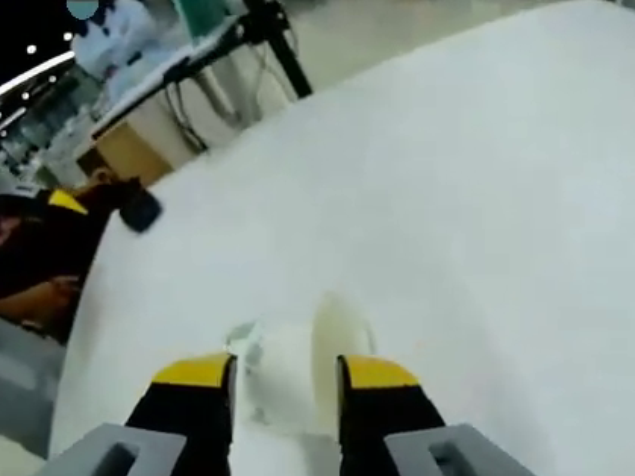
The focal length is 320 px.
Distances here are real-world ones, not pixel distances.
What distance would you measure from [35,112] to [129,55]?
5.428 meters

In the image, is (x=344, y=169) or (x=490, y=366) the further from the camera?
(x=344, y=169)

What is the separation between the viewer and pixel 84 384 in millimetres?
242

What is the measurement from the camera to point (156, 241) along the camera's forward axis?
1.194 ft

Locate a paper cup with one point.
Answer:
(297, 376)

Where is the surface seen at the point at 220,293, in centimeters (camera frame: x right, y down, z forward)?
(-8.2, 4.8, 26.3)

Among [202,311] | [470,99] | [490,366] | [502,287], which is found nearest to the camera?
[490,366]

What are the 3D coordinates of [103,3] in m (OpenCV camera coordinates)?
(-1.001, -1.120, 0.972)

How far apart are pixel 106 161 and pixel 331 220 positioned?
1.953 metres

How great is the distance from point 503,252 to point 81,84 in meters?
6.832

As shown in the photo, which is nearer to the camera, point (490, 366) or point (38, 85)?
point (490, 366)

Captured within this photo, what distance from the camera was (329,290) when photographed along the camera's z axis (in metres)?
0.225

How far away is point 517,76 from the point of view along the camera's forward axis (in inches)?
11.92

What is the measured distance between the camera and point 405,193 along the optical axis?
0.257 m

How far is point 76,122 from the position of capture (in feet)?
15.022

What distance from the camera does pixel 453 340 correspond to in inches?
6.57

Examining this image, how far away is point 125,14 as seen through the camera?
101.5cm

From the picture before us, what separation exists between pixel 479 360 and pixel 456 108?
264 mm
